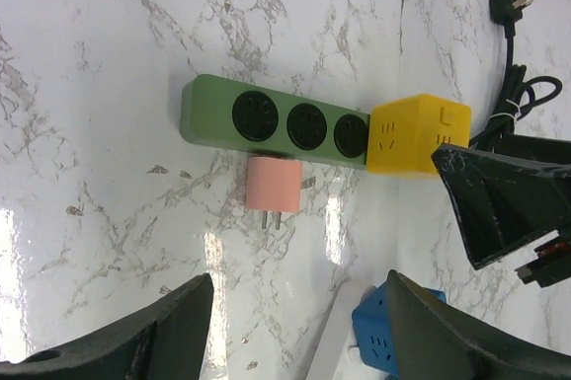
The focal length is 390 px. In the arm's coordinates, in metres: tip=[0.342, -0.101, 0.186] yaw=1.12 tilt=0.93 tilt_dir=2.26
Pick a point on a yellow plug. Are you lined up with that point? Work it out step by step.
Yellow plug: pixel (409, 127)
Going straight down, the gripper lands at: (189, 245)
Offset right in the picture ≈ 0.149 m
Offset up in the picture ≈ 0.090 m
Picture right, in the arm's axes = (cos(yaw), sin(yaw)) = (cos(1.12), sin(1.12)) = (0.436, 0.900)
Picture up, in the arm's axes = (-sin(yaw), cos(yaw)) = (-0.900, 0.436)
Move = offset right × picture right + offset up × picture up = 0.149 × (0.436, 0.900) + 0.090 × (-0.900, 0.436) = (-0.016, 0.173) m
New position = tip + move = (0.342, -0.101) + (-0.016, 0.173) = (0.326, 0.072) m
Length of the move = √((-0.016)² + 0.173²) = 0.174 m
Lined up (within 0.02 m)? 0.174 ≥ 0.02, so no
